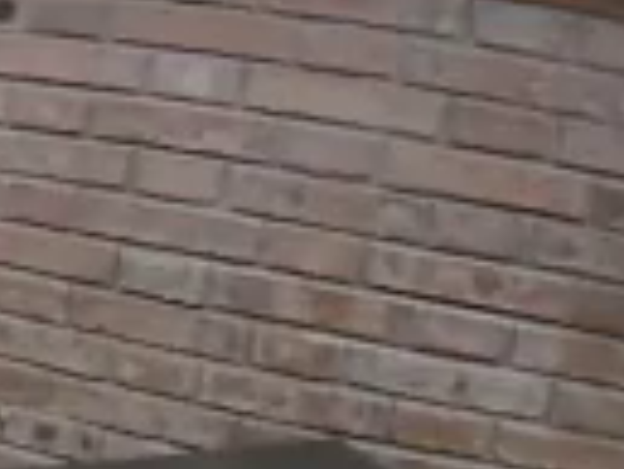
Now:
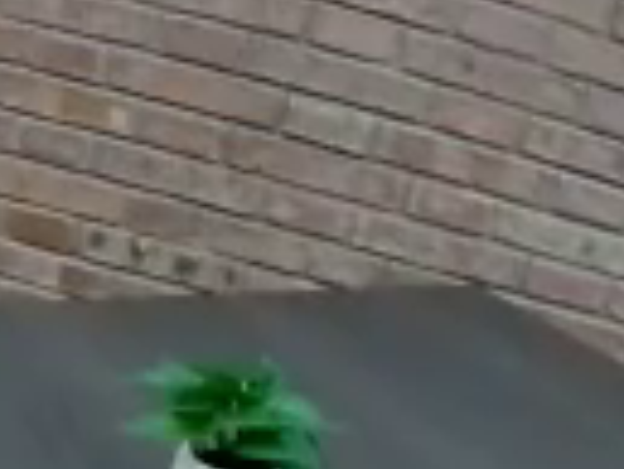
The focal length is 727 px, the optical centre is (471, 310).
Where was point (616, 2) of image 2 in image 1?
[452, 103]
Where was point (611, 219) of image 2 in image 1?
[482, 350]
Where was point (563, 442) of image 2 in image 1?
out of view
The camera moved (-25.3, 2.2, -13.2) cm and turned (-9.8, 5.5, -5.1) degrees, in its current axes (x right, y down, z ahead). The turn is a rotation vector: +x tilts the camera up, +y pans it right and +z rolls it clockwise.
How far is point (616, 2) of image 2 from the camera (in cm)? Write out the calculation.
Same point in image 1: (452, 103)
Lens distortion: too large to triangulate
Estimated depth ≈ 87.5 cm
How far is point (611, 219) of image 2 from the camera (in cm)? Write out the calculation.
Same point in image 1: (482, 350)
Lens distortion: small
Without the rotation = (482, 350) rotated by (9.8, -5.5, 5.1) degrees = (414, 223)
Parallax in x = 414 - 611 = -197 px
Pixels from centre = 414 - 471 = -57 px
Depth = (focal length · move right - pixels from centre · move ahead) / parallax = (727 · (-25.3) - (-57) · (-13.2)) / (-197) = (-18393.1 - 752.4) / (-197) = -19145.5 / (-197) = 97.2 cm
